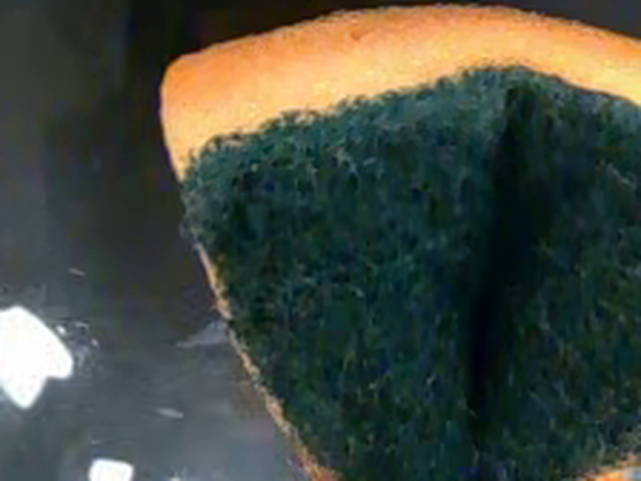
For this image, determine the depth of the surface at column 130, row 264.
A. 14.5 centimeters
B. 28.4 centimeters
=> A
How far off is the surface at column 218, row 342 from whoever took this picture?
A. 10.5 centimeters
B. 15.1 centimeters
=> B
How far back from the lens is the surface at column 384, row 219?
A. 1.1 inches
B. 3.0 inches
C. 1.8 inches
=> B
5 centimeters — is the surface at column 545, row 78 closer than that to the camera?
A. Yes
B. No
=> B
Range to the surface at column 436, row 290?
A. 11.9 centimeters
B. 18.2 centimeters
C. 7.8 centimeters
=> C
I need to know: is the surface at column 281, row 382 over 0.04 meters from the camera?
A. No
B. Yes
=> B
